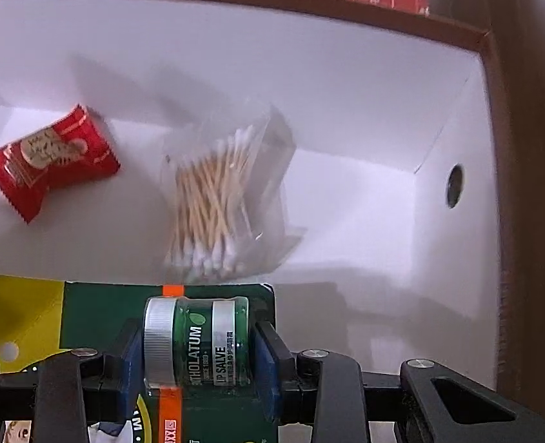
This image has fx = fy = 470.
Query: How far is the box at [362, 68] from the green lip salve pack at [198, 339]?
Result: ~6.0 inches
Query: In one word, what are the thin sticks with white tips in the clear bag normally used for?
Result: Cleaning
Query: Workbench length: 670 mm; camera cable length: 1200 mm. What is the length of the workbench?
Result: The workbench is 670 mm long.
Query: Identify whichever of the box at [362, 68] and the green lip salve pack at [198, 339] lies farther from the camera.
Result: the box
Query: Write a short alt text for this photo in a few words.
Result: Gripper over small items in a box
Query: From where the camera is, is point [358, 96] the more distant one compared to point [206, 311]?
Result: Yes
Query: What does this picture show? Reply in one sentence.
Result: A black gripper is at a green Mentholatum lip salve pack in a white-lined box that also holds a clear bag of cotton swabs and a small red packet.
